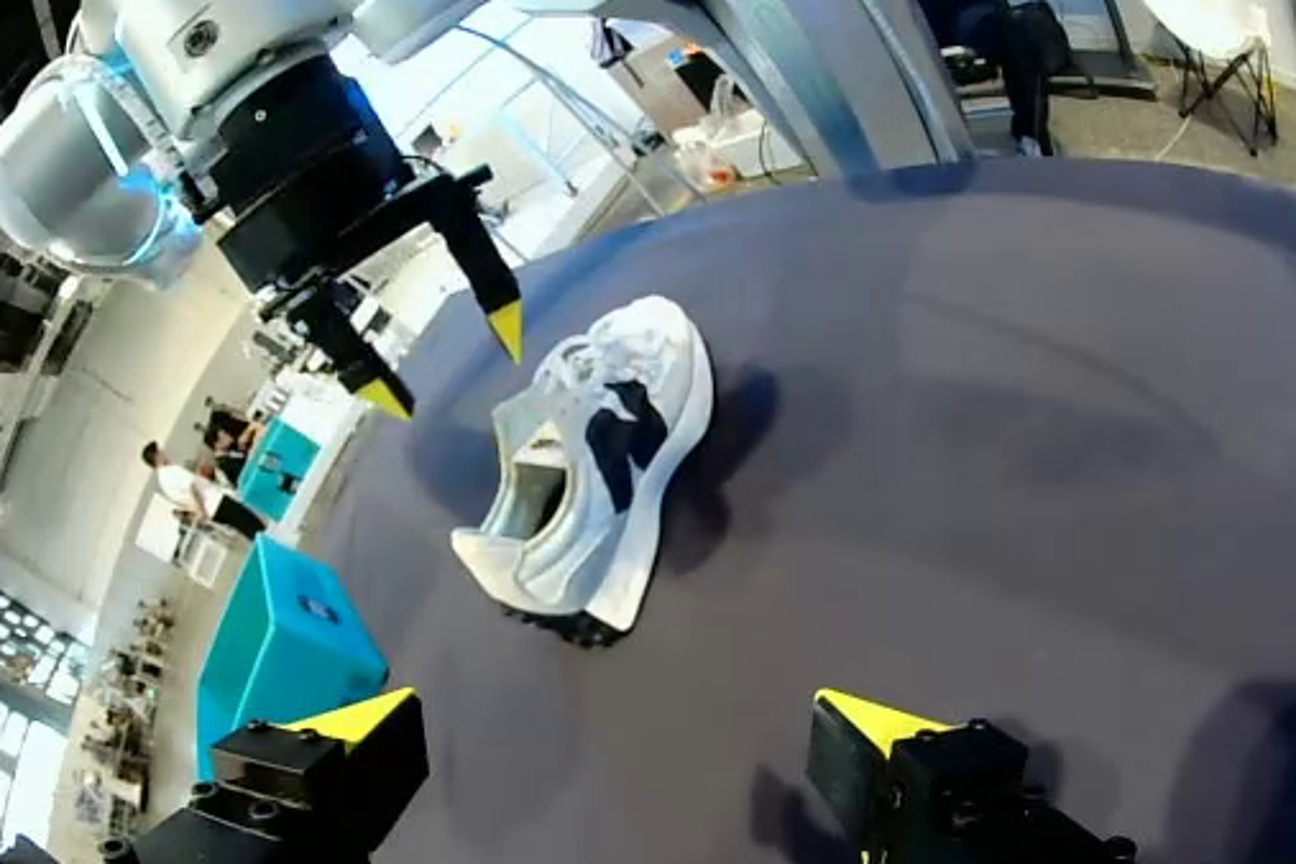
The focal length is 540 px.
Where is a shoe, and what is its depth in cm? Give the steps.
Pixel: (614, 407)
Endpoints: (493, 423), (666, 486)
Apparent size = √((666 − 493)² + (486 − 423)²) = 184 px
Physical size ≈ 13.1 cm
Distance = focal length × physical size / apparent size = 540 × 13.1 / 184 = 38.4 cm
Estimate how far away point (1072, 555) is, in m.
0.194
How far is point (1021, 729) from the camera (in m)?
0.176
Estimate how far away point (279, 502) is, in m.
1.431
